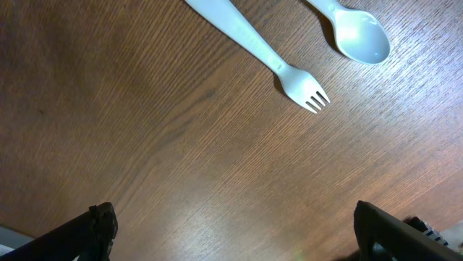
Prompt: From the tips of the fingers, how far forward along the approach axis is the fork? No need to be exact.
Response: 128 millimetres

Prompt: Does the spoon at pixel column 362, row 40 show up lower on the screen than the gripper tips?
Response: no

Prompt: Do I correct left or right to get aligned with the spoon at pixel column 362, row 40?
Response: right

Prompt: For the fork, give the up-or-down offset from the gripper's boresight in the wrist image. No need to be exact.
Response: 18 millimetres up

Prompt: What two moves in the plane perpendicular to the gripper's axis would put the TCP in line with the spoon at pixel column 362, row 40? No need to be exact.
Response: 106 millimetres right, then 59 millimetres up

